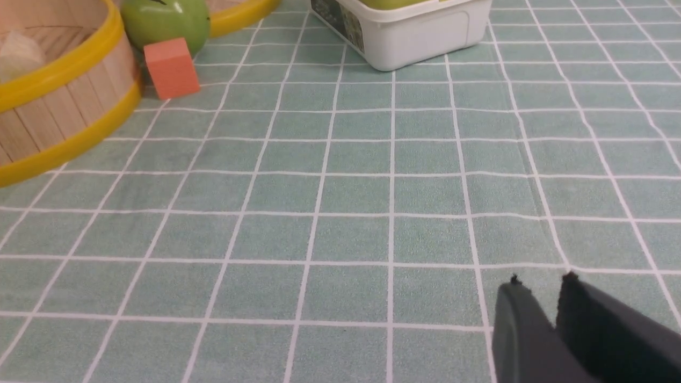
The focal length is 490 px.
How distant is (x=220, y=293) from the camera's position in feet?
0.880

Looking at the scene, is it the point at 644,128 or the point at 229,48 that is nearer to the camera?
the point at 644,128

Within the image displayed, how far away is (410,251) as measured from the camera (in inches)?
11.06

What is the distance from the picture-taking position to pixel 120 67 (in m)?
0.401

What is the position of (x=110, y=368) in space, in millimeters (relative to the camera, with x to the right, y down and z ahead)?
(-112, 86, 239)

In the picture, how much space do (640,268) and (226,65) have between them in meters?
0.378

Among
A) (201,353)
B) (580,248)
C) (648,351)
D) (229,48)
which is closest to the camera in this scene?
(648,351)

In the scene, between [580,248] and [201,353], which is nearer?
[201,353]

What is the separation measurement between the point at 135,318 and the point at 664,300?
0.274 m

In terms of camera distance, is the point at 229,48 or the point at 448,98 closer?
the point at 448,98

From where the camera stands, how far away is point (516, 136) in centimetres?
35.5

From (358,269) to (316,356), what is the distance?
0.186ft

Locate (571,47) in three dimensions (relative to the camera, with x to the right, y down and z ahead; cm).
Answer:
(21.2, -13.3, 44.9)

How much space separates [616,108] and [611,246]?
150mm

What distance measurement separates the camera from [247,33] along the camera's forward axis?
522 millimetres

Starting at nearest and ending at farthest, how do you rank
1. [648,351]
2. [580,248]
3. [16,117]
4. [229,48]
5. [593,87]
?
[648,351] < [580,248] < [16,117] < [593,87] < [229,48]

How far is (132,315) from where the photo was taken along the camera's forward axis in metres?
0.262

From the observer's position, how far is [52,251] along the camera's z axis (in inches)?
11.86

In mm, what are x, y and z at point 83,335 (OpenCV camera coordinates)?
(-133, 74, 254)

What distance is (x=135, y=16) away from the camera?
0.428 metres

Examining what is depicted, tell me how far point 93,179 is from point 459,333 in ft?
0.895

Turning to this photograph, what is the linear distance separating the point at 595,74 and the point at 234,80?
31.3 cm

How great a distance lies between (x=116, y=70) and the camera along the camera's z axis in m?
0.394
